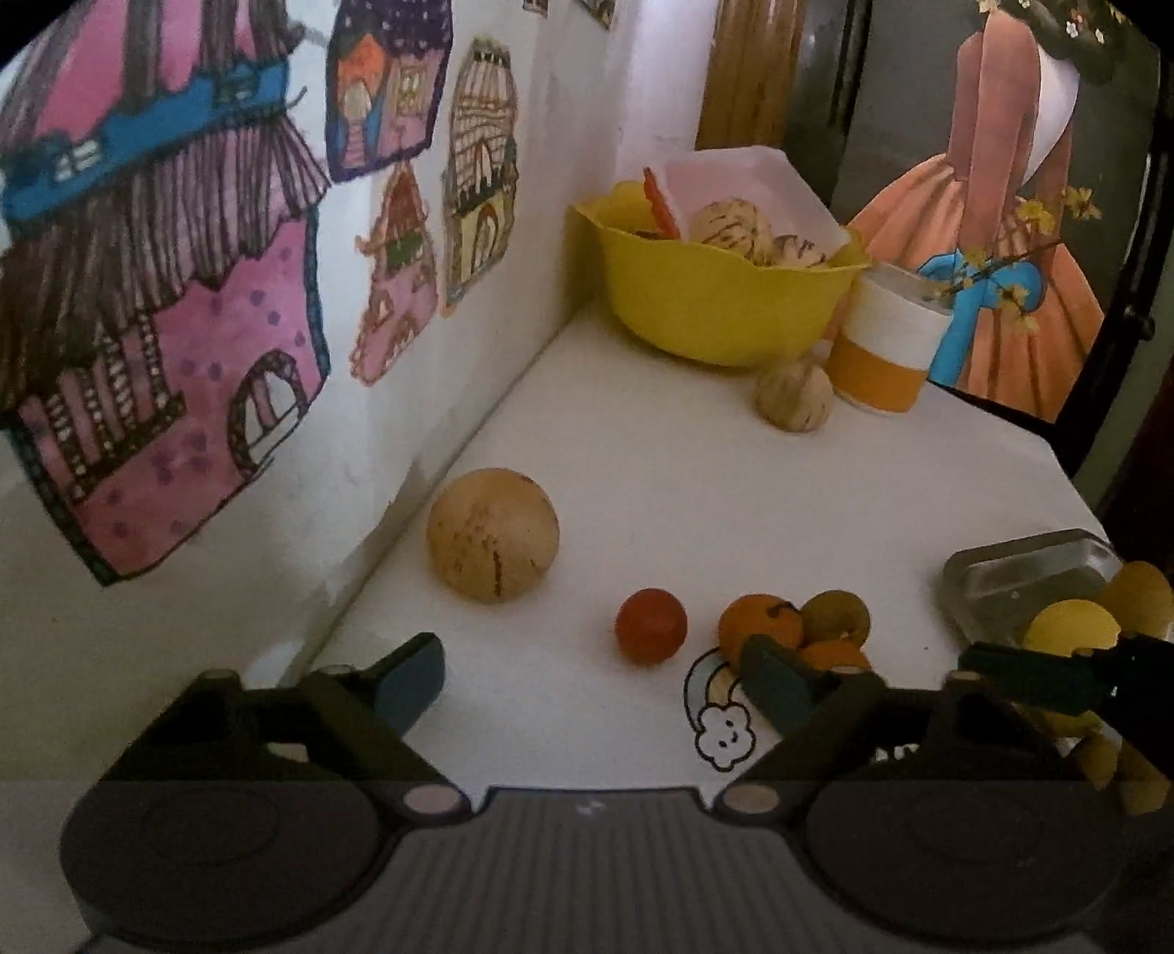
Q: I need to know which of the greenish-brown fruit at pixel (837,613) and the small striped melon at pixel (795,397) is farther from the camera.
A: The small striped melon is the more distant one.
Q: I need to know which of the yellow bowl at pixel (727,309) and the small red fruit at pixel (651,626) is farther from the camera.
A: The yellow bowl is the more distant one.
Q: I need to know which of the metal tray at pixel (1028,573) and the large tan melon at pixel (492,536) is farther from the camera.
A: The metal tray is the more distant one.
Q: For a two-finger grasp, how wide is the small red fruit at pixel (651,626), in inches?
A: Just about 1.0 in.
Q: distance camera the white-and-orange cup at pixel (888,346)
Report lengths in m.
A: Roughly 0.328 m.
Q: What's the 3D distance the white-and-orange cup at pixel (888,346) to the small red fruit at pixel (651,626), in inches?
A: It comes to 11.4 in.
